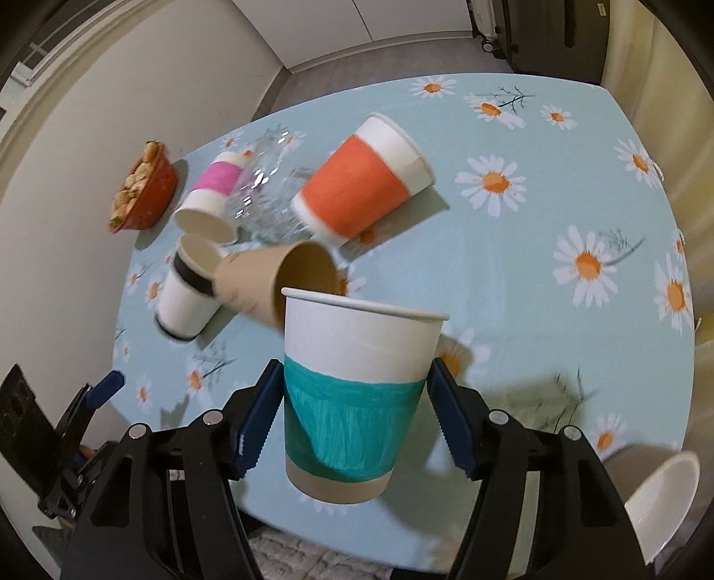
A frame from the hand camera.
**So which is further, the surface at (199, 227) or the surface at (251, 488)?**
The surface at (199, 227).

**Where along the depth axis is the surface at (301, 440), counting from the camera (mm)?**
Approximately 97 mm.

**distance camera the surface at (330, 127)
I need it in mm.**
Approximately 272 mm.

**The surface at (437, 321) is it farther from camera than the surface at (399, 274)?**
No.

